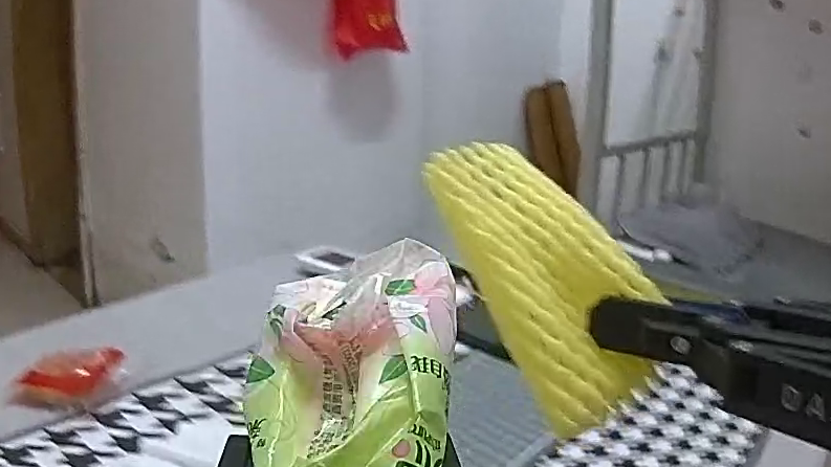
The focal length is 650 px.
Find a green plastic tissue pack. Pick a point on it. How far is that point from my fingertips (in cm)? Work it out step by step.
Where the fingertips would meet: pixel (334, 454), depth ≈ 13.1 cm
Green plastic tissue pack: pixel (345, 396), depth ≈ 11.1 cm
Ahead = object depth − fingertip depth = 11.1 − 13.1 = -2.0 cm
Right of the fingertips ≈ 0.2 cm
Down from the fingertips ≈ -1.6 cm
Distance = √(ahead² + right² + down²) = √((-2.0)² + 0.2² + (-1.6)²) = 2.6 cm
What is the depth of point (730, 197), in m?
1.979
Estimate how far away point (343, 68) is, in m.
1.643
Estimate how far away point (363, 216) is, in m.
1.851
